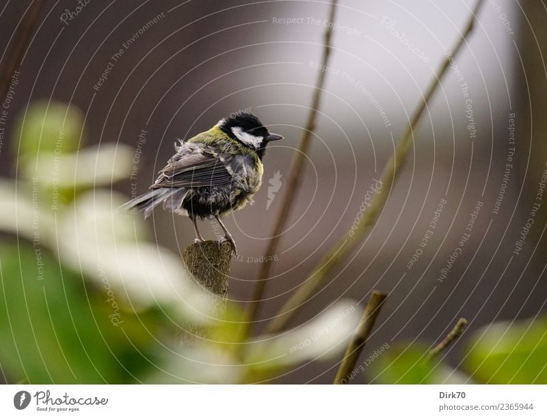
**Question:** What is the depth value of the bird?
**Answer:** Roughly 52.6 cm.

